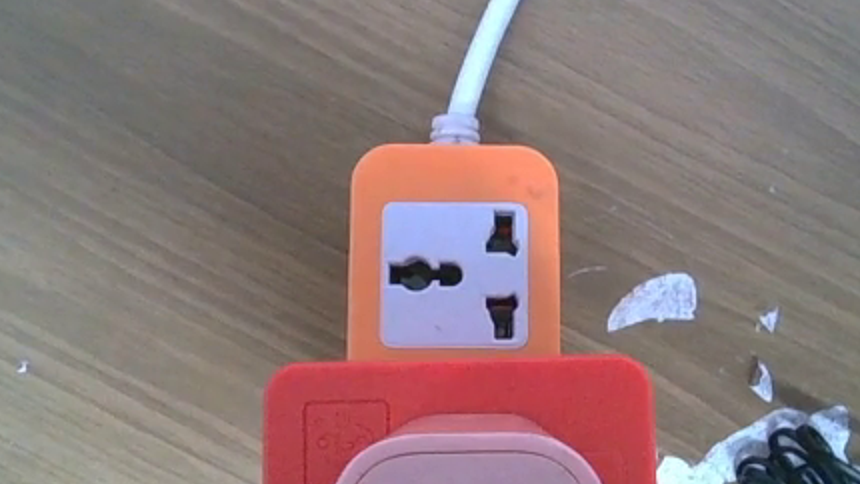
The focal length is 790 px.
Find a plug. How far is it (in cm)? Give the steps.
Location: (453, 225)
Endpoints: (351, 252), (557, 252)
Apparent span = 557 − 351 = 206 px
Actual span ≈ 4.4 cm
Depth = focal length × actual span / apparent span = 790 × 4.4 / 206 = 16.9 cm
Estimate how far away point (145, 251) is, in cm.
20.7
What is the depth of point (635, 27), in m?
0.225
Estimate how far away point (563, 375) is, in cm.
12.3
